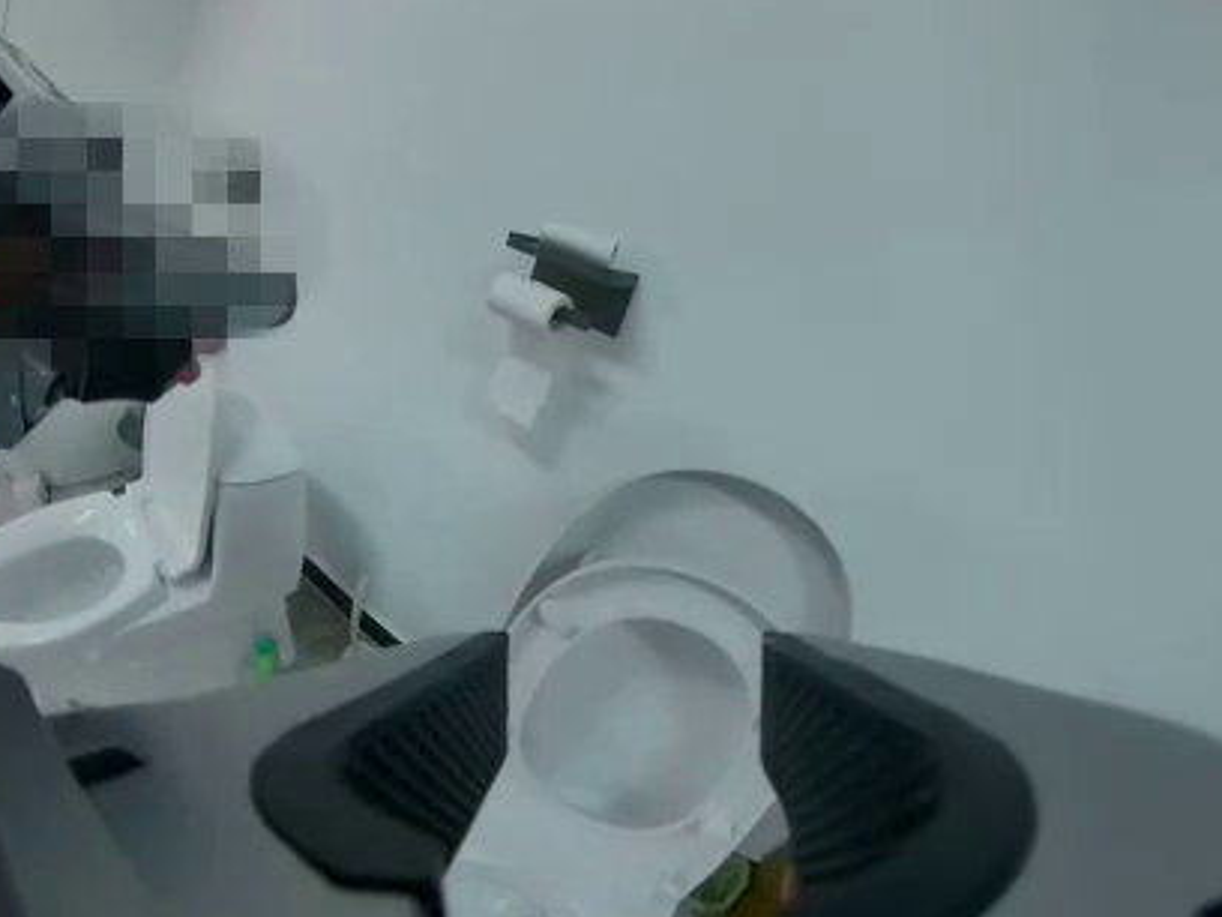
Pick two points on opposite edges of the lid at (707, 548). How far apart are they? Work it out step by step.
Physical span ~ 28.7 cm
Edge pixels: (561, 536), (839, 559)
Span in the image = sqrt((839 - 561)**2 + (559 - 536)**2) = 279 px
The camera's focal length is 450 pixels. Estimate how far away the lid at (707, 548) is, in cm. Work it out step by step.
Depth = focal length * physical span / span in the image = 450 * 28.7 / 279 = 46.3 cm
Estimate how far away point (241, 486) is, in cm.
60.8
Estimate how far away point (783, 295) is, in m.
0.542
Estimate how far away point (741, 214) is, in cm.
54.0
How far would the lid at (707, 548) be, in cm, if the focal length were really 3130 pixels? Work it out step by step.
Depth = focal length * physical span / span in the image = 3130 * 28.7 / 279 = 322.0 cm
